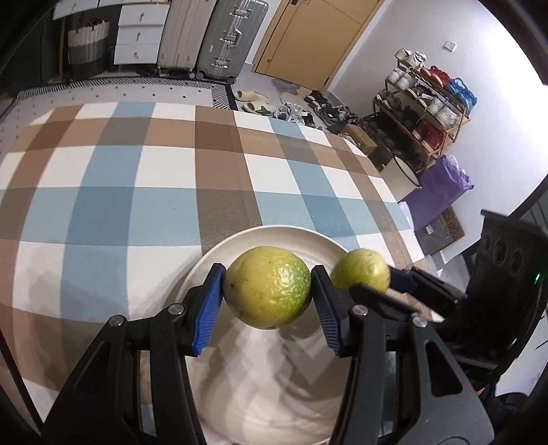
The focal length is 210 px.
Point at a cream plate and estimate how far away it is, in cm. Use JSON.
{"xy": [267, 386], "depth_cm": 14.0}
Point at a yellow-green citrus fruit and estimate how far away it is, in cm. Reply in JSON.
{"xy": [268, 287], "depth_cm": 9.5}
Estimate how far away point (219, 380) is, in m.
0.130
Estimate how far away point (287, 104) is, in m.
1.395
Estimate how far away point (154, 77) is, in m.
1.301
